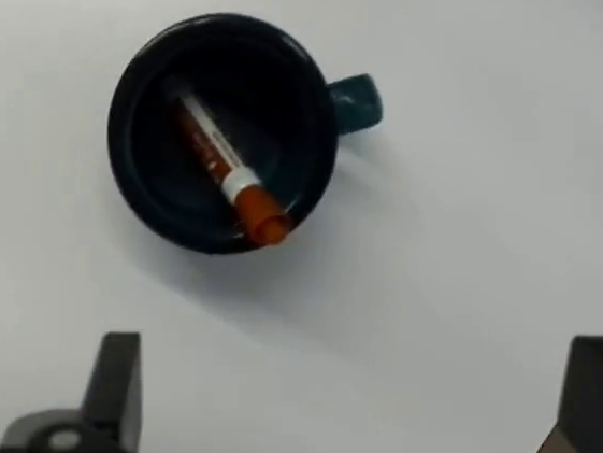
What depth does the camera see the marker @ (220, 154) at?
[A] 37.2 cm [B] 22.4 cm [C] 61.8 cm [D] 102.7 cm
[A] 37.2 cm
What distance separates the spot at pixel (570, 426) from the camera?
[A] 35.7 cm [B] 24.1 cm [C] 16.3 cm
[C] 16.3 cm
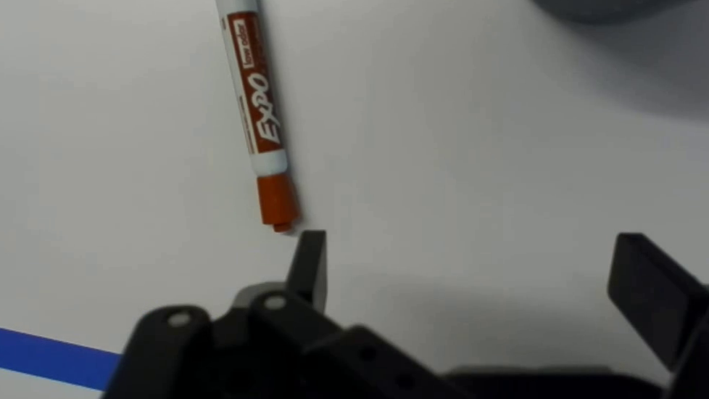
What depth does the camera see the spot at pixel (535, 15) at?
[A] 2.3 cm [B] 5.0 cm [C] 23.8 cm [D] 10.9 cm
[C] 23.8 cm
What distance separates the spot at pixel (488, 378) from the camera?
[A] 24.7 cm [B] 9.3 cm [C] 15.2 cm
[B] 9.3 cm
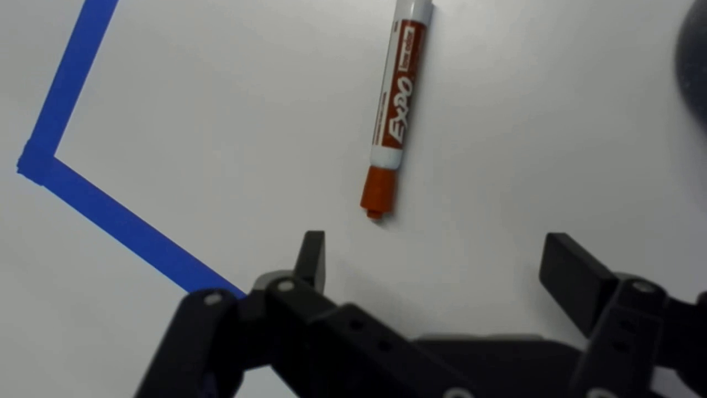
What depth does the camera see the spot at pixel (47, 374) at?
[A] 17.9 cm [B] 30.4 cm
[B] 30.4 cm
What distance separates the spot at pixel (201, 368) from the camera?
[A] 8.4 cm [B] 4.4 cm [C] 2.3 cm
[A] 8.4 cm
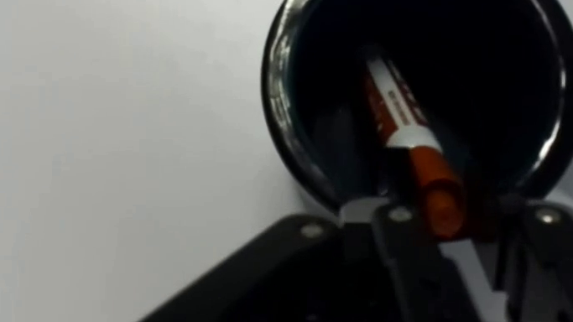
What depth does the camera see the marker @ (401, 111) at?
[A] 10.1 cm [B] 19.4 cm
[B] 19.4 cm
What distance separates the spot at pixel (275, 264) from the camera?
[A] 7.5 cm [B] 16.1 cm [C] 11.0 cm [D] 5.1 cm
[C] 11.0 cm
